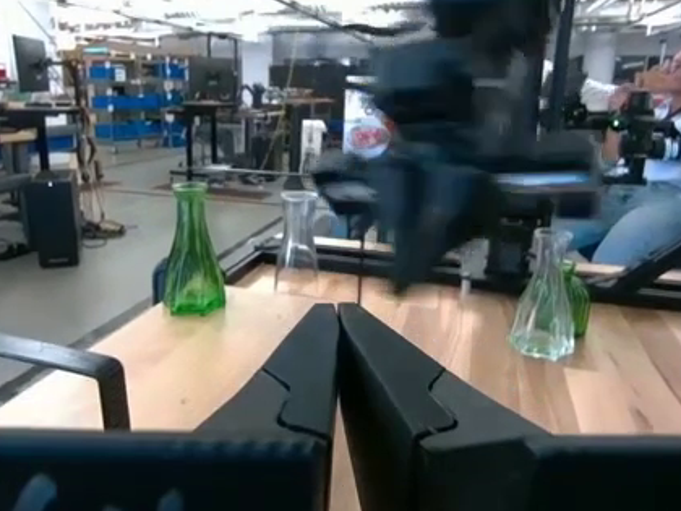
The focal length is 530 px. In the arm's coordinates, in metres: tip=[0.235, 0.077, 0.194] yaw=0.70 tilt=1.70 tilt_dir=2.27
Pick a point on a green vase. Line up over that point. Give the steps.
Green vase: at (195, 281)
Spot straight below the gripper: below the picture
Error right in the picture: about -0.113 m
Error up in the picture: about 0.405 m
Picture right, in the arm's axes = (cos(yaw), sin(yaw)) = (cos(0.70), sin(0.70)) = (0.765, 0.644)
Picture up, in the arm's axes = (-sin(yaw), cos(yaw)) = (-0.644, 0.765)
Move = error right * picture right + error up * picture up = -0.113 * (0.765, 0.644) + 0.405 * (-0.644, 0.765) = (-0.347, 0.237) m
Target = tip + move = (0.235, 0.077) + (-0.347, 0.237) = (-0.112, 0.314) m
Length of the move = sqrt((-0.347)^2 + 0.237^2) = 0.420 m
Lined up already (within 0.02 m)? 0.420 >= 0.02, so no
